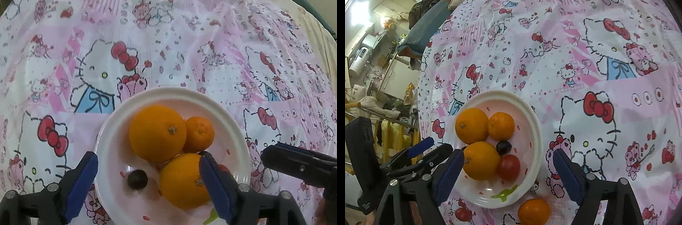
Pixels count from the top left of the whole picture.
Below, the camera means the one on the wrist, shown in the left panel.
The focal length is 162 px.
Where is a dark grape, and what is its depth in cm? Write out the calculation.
Location: (137, 179)
Edge pixels: (126, 180), (148, 180)
Size in pixels = 148 - 126 = 22 px
True size ≈ 2.3 cm
Depth = focal length × true size / size in pixels = 162 × 2.3 / 22 = 16.9 cm
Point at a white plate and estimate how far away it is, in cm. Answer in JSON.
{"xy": [116, 133], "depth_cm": 17.7}
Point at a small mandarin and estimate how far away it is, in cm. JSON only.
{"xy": [199, 134], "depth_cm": 18.2}
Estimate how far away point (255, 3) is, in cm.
42.9
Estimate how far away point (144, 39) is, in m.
0.257
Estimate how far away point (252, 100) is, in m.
0.239
